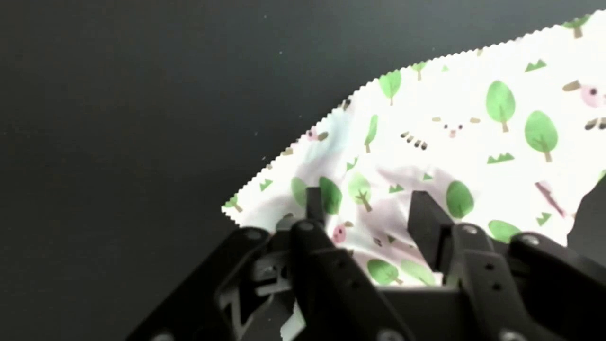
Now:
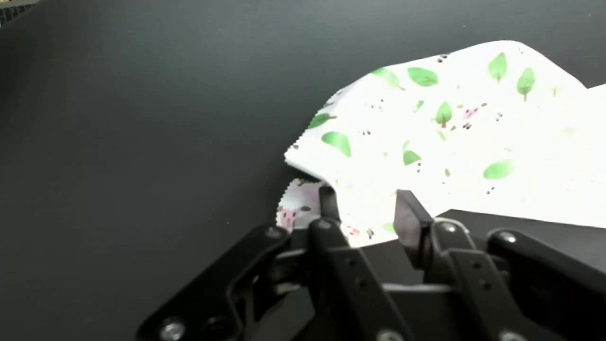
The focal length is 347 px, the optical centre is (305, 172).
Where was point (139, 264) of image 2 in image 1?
out of view
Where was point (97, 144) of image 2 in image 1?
out of view
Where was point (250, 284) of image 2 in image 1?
on the gripper
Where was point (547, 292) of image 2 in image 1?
on the gripper
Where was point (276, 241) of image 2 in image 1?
on the gripper
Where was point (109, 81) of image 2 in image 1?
out of view
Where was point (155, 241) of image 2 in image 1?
out of view
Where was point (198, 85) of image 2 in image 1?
out of view
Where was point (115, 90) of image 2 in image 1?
out of view
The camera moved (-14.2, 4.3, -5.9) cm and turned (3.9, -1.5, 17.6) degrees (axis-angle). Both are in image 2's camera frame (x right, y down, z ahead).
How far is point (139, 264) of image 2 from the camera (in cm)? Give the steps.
Same point in image 1: out of view, so can't triangulate
Depth ≈ 24.8 cm
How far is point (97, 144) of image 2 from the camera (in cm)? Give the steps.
Same point in image 1: out of view, so can't triangulate
Depth ≈ 23.2 cm
